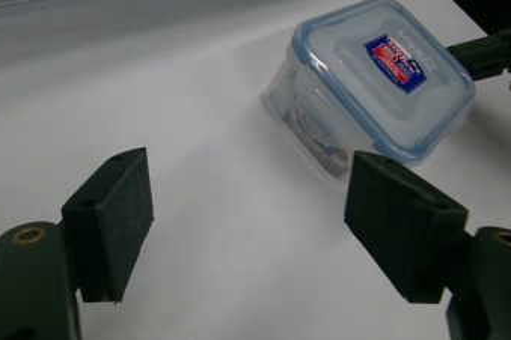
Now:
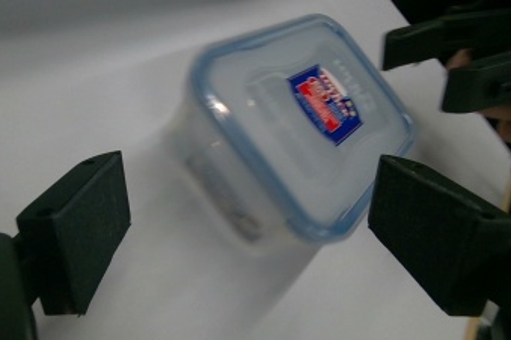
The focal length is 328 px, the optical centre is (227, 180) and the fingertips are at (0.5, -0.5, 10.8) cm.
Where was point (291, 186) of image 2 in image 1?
[376, 119]
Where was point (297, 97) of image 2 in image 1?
[373, 57]
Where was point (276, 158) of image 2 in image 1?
[363, 99]
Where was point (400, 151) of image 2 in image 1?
[460, 102]
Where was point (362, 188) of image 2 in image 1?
[432, 126]
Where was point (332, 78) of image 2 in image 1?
[398, 45]
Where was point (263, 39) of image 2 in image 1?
[343, 16]
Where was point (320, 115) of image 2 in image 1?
[392, 71]
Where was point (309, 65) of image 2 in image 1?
[379, 34]
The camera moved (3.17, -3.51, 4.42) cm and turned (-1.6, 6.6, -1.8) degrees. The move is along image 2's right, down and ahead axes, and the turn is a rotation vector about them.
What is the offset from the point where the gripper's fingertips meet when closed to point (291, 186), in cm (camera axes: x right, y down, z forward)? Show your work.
In image 1: (376, 119)
Lens distortion: small
Corrected for the turn = (376, 119) rotated by (1.6, -6.6, 1.8) degrees = (335, 116)
Parallax in y = 116 − 186 = -70 px
Pixels from centre = 116 − 180 = -64 px
Depth = (focal length × move down − pixels from centre × move ahead) ÷ parallax = (328 × (-3.51) − (-64) × 4.42) ÷ (-70) = (-1151.28 − (-282.88)) ÷ (-70) = -868.4 ÷ (-70) = 12.4 cm
Right of the camera = (x − centre x) × depth ÷ focal length = (291 − 227) × 12.4 ÷ 328 = 2.4 cm
Down from the camera = (y − centre y) × depth ÷ focal length = (186 − 180) × 12.4 ÷ 328 = 0.2 cm
From the fingertips = (right, down, depth) − fingertips = (2.4, 0.2, 12.4) − (0.5, -0.5, 10.8) = (1.9, 0.7, 1.6) cm
Between the fingers? maybe
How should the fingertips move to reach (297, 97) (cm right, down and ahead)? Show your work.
In image 1: (373, 57)
Lens distortion: small
Corrected for the turn = (373, 57) rotated by (1.6, -6.6, 1.8) degrees = (335, 56)
Parallax in y = 56 − 97 = -41 px
Pixels from centre = 56 − 180 = -124 px
Depth = (focal length × move down − pixels from centre × move ahead) ÷ parallax = (328 × (-3.51) − (-124) × 4.42) ÷ (-41) = (-1151.28 − (-548.08)) ÷ (-41) = -603.2 ÷ (-41) = 14.7 cm
Right of the camera = (x − centre x) × depth ÷ focal length = (297 − 227) × 14.7 ÷ 328 = 3.1 cm
Down from the camera = (y − centre y) × depth ÷ focal length = (97 − 180) × 14.7 ÷ 328 = -3.7 cm
From the fingertips = (right, down, depth) − fingertips = (3.1, -3.7, 14.7) − (0.5, -0.5, 10.8) = (2.6, -3.2, 3.9) cm
Between the fingers? no
